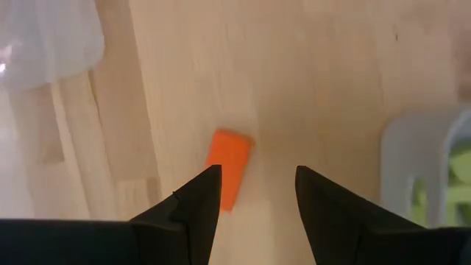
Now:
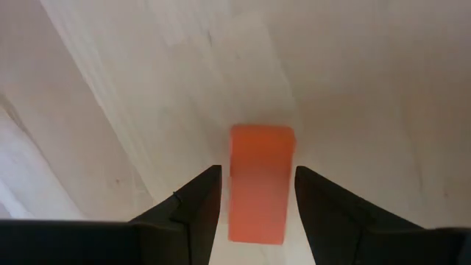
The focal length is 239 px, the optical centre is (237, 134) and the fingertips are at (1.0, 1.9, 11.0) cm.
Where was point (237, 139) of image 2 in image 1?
[218, 138]
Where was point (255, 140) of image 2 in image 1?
[227, 140]
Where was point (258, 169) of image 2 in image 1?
[225, 158]
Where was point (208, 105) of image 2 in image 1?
[208, 115]
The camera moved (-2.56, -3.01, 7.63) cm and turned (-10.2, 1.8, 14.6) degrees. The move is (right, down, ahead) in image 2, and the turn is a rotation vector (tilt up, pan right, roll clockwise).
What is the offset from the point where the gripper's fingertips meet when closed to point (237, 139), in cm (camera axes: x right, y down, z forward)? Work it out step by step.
In image 1: (218, 138)
Lens distortion: small
Corrected for the turn = (218, 138) rotated by (10.2, -1.8, -14.6) degrees = (206, 101)
Disparity in y = 101 - 139 = -38 px
Pixels from centre = 101 - 134 = -33 px
Depth = (focal length × move down - pixels from centre × move ahead) / disparity = (239 × (-3.01) - (-33) × 7.63) / (-38) = (-719.39 - (-251.79)) / (-38) = -467.6 / (-38) = 12.3 cm
Right of the camera = (x - centre x) × depth / focal length = (237 - 237) × 12.3 / 239 = 0.0 cm
Down from the camera = (y - centre y) × depth / focal length = (139 - 134) × 12.3 / 239 = 0.3 cm
Offset = (right, down, depth) - fingertips = (0.0, 0.3, 12.3) - (1.0, 1.9, 11.0) = (-1.0, -1.6, 1.3) cm
Between the fingers? no
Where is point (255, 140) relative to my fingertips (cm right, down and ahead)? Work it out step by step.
In image 1: (227, 140)
Lens distortion: small
Corrected for the turn = (227, 140) rotated by (10.2, -1.8, -14.6) degrees = (216, 101)
Disparity in x = 216 - 255 = -39 px
Pixels from centre = 216 - 237 = -21 px
Depth = (focal length × move right - pixels from centre × move ahead) / disparity = (239 × (-2.56) - (-21) × 7.63) / (-39) = (-611.84 - (-160.23)) / (-39) = -451.61 / (-39) = 11.6 cm
Right of the camera = (x - centre x) × depth / focal length = (255 - 237) × 11.6 / 239 = 0.9 cm
Down from the camera = (y - centre y) × depth / focal length = (140 - 134) × 11.6 / 239 = 0.3 cm
Offset = (right, down, depth) - fingertips = (0.9, 0.3, 11.6) - (1.0, 1.9, 11.0) = (-0.1, -1.6, 0.6) cm
Between the fingers? maybe
